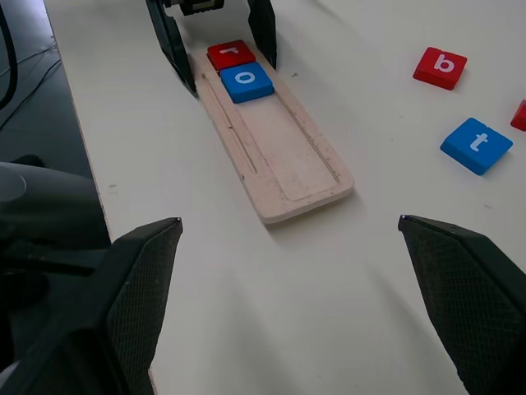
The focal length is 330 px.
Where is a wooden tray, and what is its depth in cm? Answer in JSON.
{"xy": [291, 172], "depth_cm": 20.7}
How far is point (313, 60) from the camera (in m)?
0.276
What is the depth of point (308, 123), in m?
0.225
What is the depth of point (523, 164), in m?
0.219
